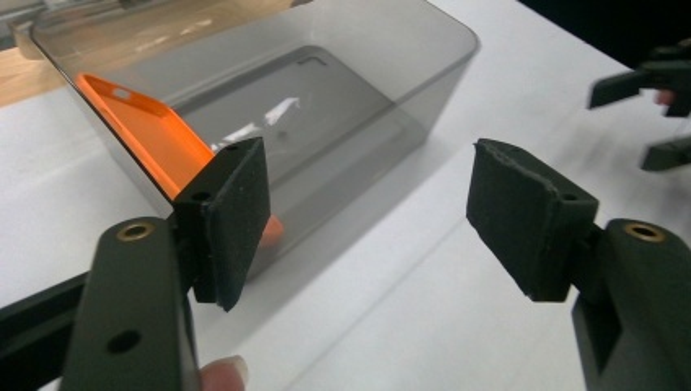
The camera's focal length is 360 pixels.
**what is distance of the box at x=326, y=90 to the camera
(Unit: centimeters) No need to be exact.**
34 cm.

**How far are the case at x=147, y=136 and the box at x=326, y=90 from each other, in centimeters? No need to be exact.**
16 cm.

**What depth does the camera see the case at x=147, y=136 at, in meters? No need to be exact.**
0.24 m.

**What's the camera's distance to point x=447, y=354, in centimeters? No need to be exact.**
22 cm.

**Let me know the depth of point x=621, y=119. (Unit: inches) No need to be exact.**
15 in.

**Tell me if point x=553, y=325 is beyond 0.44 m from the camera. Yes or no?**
No.

